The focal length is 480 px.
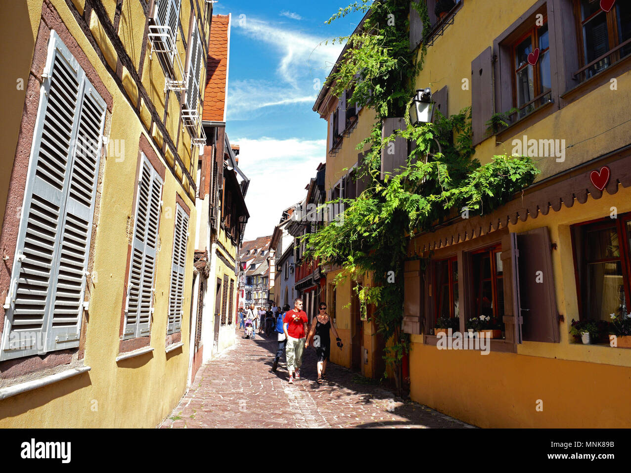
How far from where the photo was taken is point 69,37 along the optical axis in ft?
9.97

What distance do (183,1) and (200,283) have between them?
759 cm

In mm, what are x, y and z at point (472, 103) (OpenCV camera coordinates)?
(2449, -2082, 7494)

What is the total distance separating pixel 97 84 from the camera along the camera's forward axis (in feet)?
11.7

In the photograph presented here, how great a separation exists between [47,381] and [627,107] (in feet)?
17.3

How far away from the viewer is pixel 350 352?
1366 centimetres

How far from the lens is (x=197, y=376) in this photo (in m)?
11.2

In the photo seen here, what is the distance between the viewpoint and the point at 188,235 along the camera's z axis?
344 inches

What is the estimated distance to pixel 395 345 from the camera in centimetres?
952

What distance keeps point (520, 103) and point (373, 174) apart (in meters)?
3.49

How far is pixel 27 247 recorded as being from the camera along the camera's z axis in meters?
2.63

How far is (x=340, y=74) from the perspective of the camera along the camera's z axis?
10.0 m

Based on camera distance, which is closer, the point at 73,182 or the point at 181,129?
the point at 73,182

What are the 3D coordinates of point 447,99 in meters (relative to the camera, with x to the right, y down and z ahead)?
(2.32, -2.41, 8.41)

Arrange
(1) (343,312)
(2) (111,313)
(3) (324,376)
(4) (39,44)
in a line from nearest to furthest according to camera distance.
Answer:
(4) (39,44)
(2) (111,313)
(3) (324,376)
(1) (343,312)

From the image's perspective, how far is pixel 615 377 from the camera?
4609mm

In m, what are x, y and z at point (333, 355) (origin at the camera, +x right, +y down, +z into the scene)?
(0.58, 3.91, 15.76)

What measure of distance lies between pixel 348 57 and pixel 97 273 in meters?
10.6

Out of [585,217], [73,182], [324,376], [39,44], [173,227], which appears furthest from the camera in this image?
[324,376]

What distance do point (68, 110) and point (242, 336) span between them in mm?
29726

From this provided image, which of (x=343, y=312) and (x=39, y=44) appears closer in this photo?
(x=39, y=44)

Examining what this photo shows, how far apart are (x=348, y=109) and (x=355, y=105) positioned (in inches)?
34.2
